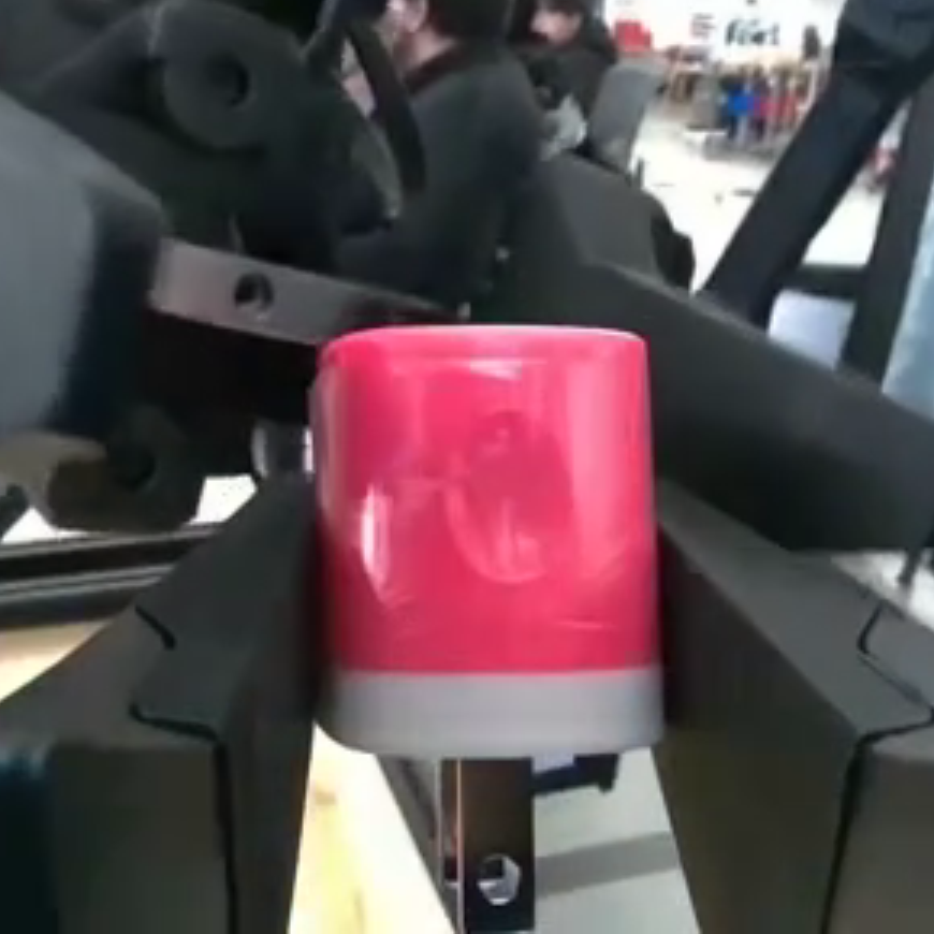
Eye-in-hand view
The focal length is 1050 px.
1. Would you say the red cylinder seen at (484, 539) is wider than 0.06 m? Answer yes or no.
No
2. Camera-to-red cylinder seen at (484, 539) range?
In this image, the depth of the red cylinder seen at (484, 539) is roughly 0.084 m.
